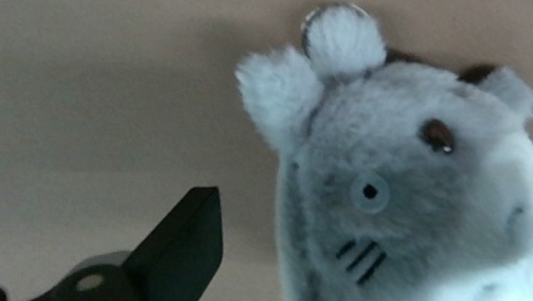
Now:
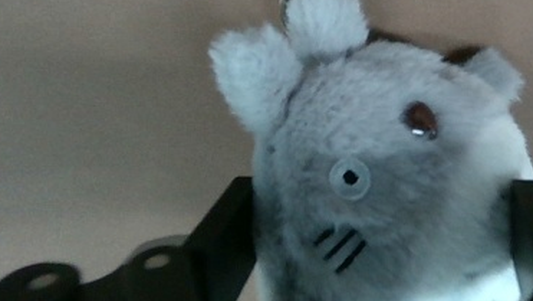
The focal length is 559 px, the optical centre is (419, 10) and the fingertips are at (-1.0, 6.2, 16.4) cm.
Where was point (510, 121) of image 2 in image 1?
[525, 137]
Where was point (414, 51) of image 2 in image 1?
[430, 70]
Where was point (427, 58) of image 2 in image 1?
[442, 77]
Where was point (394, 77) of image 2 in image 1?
[410, 95]
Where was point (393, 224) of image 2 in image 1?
[411, 237]
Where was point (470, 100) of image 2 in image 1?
[485, 116]
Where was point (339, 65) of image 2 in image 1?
[358, 85]
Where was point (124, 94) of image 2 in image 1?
[152, 111]
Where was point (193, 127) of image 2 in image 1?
[219, 143]
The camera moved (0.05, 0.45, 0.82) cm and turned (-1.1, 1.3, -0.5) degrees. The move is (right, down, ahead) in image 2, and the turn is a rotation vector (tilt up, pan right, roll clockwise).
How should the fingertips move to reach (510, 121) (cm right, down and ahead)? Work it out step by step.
Same point in image 1: (525, 137)
Lens distortion: small
With the camera's turn undone = (525, 137) rotated by (1.1, -1.3, 0.5) degrees = (510, 126)
Shift in y = 126 - 121 = 5 px, too small to triangulate
Depth ≈ 15.6 cm
Right of the camera = (x - centre x) × depth / focal length = (510 - 419) × 15.6 / 559 = 2.5 cm
Down from the camera = (y - centre y) × depth / focal length = (121 - 10) × 15.6 / 559 = 3.1 cm
Offset = (right, down, depth) - fingertips = (2.5, 3.1, 15.6) - (-1.0, 6.2, 16.4) = (3.5, -3.1, -0.8) cm
Would the fingertips close on that exact spot? no
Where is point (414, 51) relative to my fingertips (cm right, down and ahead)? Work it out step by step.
Same point in image 1: (430, 70)
Lens distortion: small
With the camera's turn undone = (430, 70) rotated by (1.1, -1.3, 0.5) degrees = (417, 59)
Shift in y = 59 - 51 = 8 px, too small to triangulate
Depth ≈ 15.8 cm
Right of the camera = (x - centre x) × depth / focal length = (414 - 419) × 15.8 / 559 = -0.1 cm
Down from the camera = (y - centre y) × depth / focal length = (51 - 10) × 15.8 / 559 = 1.2 cm
Offset = (right, down, depth) - fingertips = (-0.1, 1.2, 15.8) - (-1.0, 6.2, 16.4) = (0.9, -5.0, -0.6) cm
Would the fingertips close on that exact spot? no
